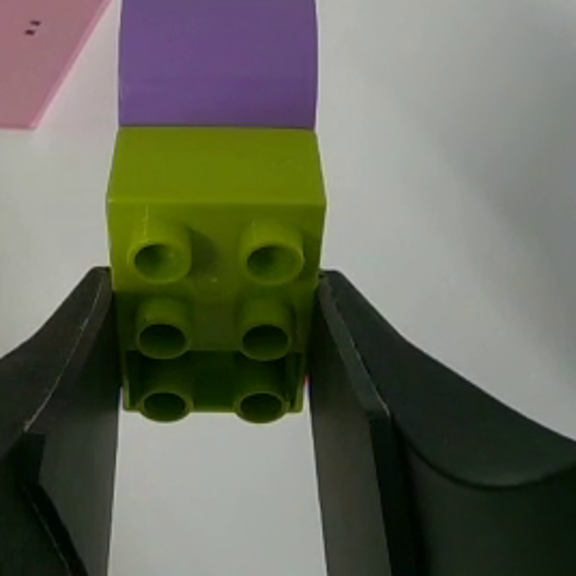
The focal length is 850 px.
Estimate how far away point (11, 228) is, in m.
0.539
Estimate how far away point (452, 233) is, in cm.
32.6
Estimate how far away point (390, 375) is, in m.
0.094
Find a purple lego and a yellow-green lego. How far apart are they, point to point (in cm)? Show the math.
Purple lego: at (213, 54), depth ≈ 13.4 cm
Yellow-green lego: at (213, 207), depth ≈ 12.1 cm
Gap across the image ≈ 2.3 cm
Depth gap = 13.4 - 12.1 = 1.3 cm
Total distance = sqrt(gap across the image^2 + depth gap^2) = sqrt(2.3^2 + 1.3^2) = 2.6 cm
